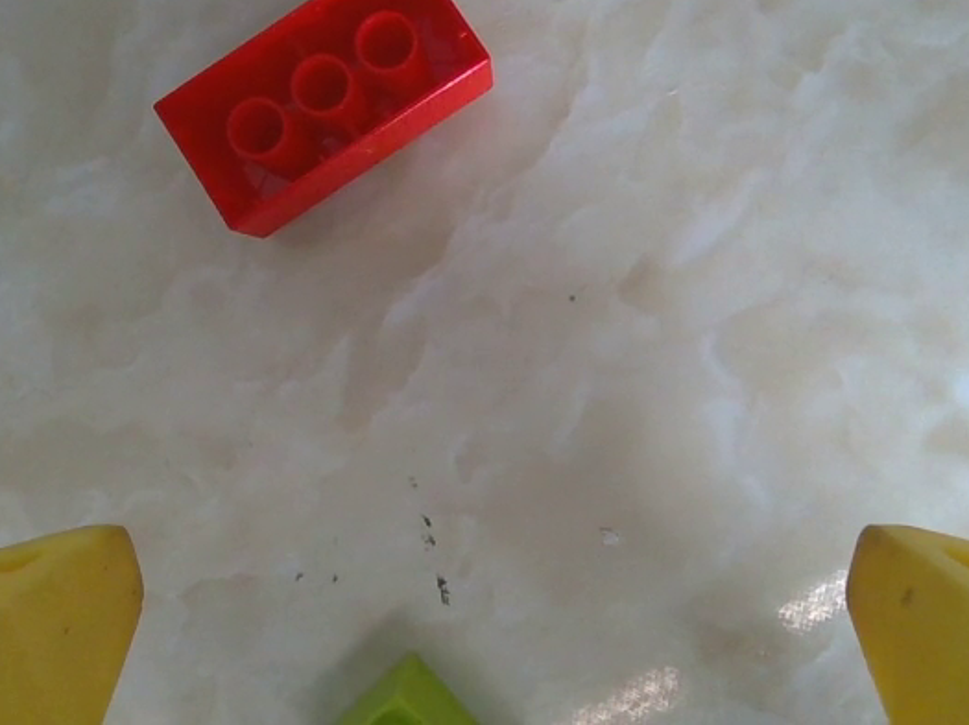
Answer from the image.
gap between jaw tips and the red lego at (325,85)?
Around 0.105m, I'd say.
